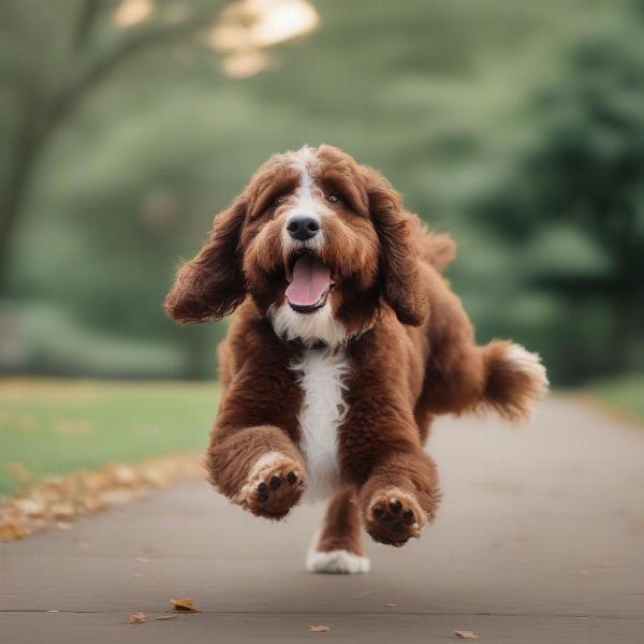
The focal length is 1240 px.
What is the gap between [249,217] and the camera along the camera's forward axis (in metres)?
5.26

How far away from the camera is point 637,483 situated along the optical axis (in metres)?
9.95

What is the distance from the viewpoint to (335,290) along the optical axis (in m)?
5.05

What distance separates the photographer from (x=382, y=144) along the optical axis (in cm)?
2653

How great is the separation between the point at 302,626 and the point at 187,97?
22781 mm

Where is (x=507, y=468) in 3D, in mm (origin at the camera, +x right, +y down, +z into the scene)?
(1693, 1339, 11320)

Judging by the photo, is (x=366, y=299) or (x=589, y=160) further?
(x=589, y=160)

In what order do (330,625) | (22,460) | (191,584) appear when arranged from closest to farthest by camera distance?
(330,625) → (191,584) → (22,460)

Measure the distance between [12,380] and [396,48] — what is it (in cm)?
1083

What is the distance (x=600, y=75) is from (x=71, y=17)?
10841 millimetres

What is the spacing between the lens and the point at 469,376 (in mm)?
6434

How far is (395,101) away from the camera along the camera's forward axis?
87.3ft

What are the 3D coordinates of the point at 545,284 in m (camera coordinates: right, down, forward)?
(5.01, -0.83, 27.73)

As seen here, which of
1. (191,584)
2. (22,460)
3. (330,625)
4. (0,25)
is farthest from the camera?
(0,25)

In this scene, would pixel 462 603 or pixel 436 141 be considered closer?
pixel 462 603

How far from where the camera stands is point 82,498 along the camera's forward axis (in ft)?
27.3

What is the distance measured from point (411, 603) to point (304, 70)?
22.3 meters

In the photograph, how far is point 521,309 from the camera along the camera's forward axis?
27578 mm

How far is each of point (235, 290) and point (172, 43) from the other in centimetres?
2057

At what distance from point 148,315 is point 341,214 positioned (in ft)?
79.9

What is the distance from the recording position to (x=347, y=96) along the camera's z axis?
26.6 meters

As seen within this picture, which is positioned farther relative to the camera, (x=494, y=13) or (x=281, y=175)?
(x=494, y=13)

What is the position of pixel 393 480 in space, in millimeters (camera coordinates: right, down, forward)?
(272, 602, 4711)
